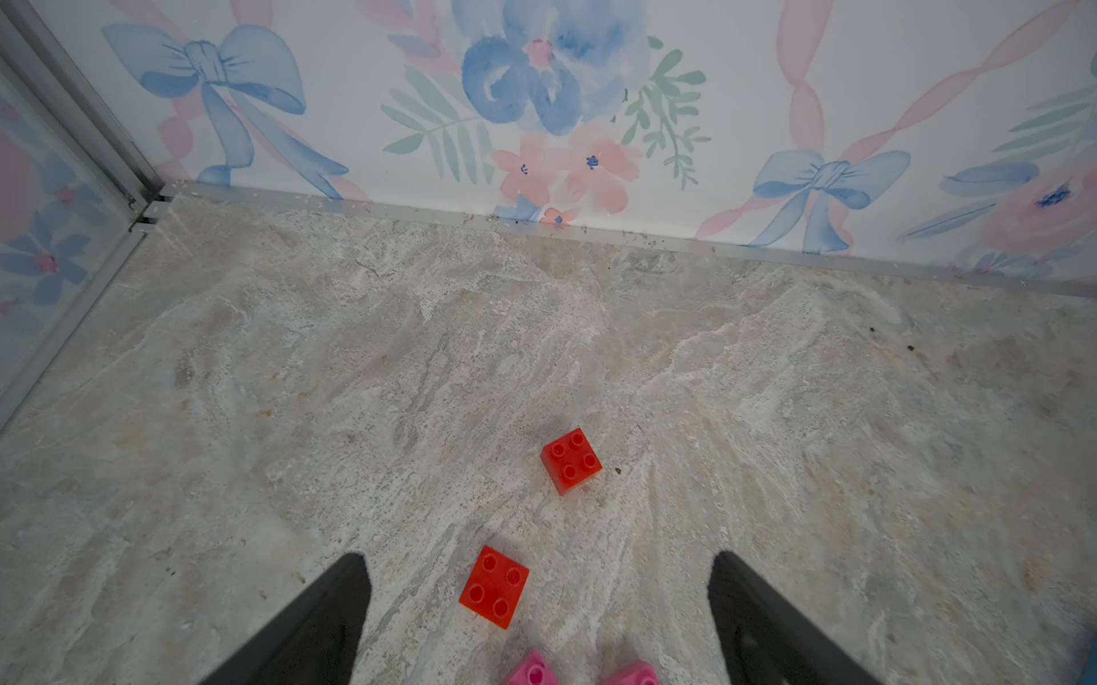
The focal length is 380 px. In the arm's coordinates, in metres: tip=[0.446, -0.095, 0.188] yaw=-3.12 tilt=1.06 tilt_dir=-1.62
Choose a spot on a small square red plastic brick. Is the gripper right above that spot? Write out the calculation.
Small square red plastic brick: at (497, 579)
Spot straight below the gripper: (508, 596)
Gap right in the image ≈ -0.007 m
Gap up in the image ≈ 0.008 m
Image right, in the arm's axes = (cos(yaw), sin(yaw)) = (cos(-3.12), sin(-3.12)) = (-1.000, -0.022)
Image up, in the arm's axes = (-sin(yaw), cos(yaw)) = (0.022, -1.000)
Move = gap right × image right + gap up × image up = -0.007 × (-1.000, -0.022) + 0.008 × (0.022, -1.000) = (0.007, -0.008) m
Target = tip + move = (0.446, -0.095) + (0.007, -0.008) = (0.453, -0.103) m
Distance to move = √(0.007² + (-0.008)²) = 0.011 m
Lined up (within 0.02 m)? 0.011 < 0.02, so yes
